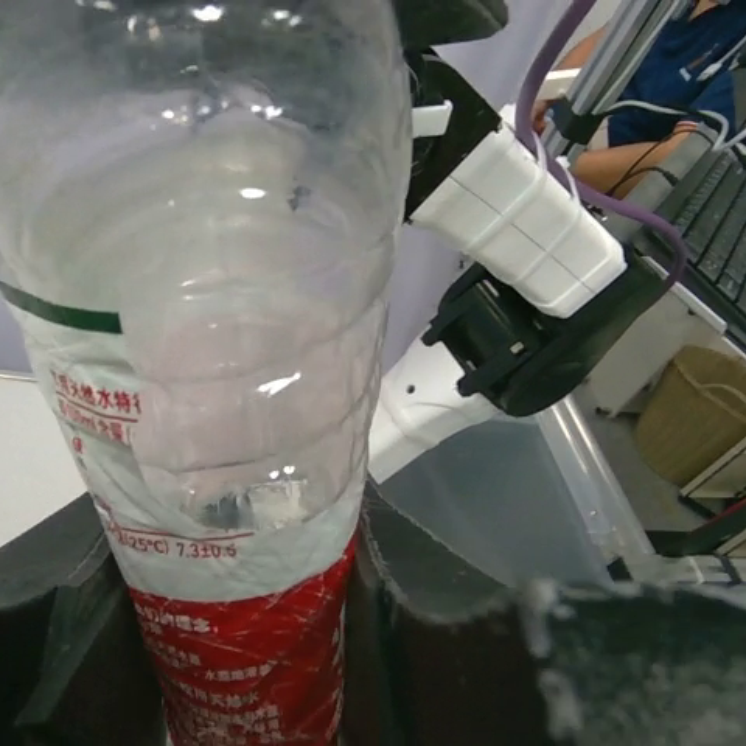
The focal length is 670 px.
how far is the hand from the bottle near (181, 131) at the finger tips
96 mm.
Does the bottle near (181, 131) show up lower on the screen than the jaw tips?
No.
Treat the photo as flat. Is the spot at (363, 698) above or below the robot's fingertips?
Below.
